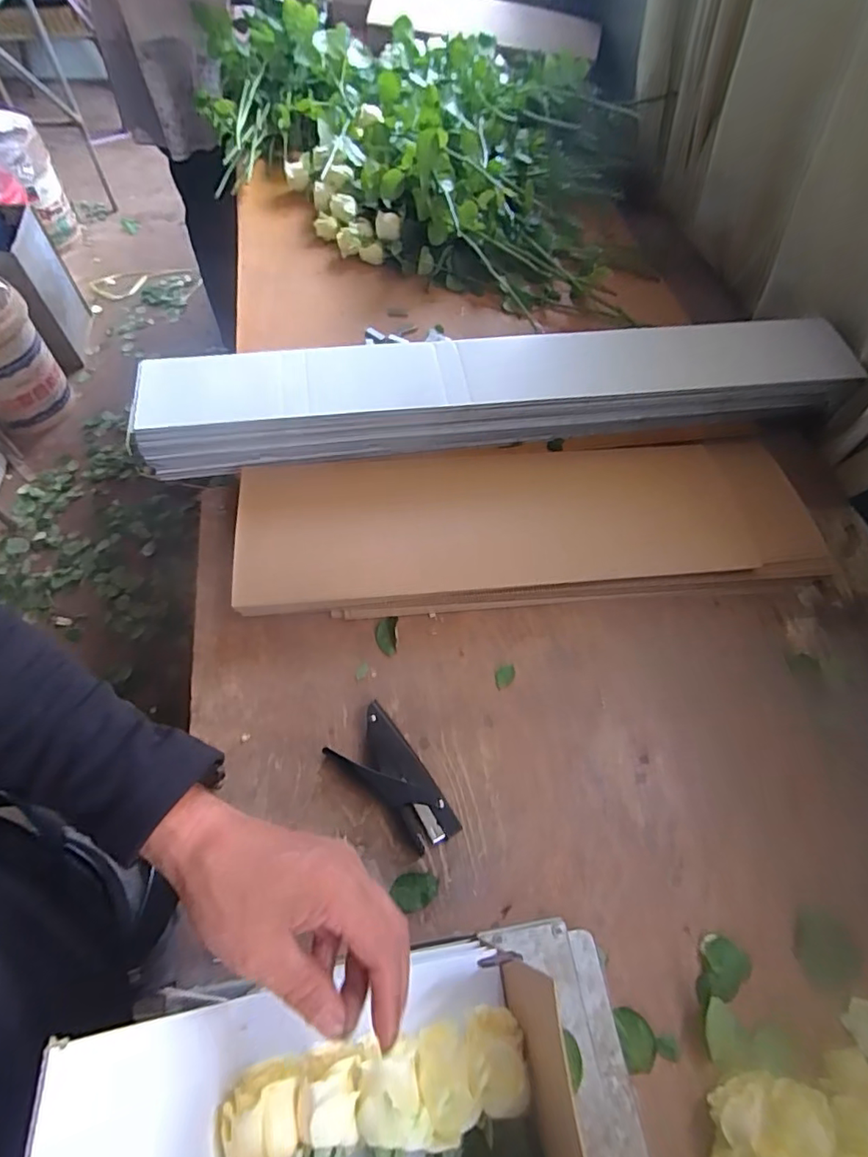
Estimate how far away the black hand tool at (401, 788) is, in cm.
55.3
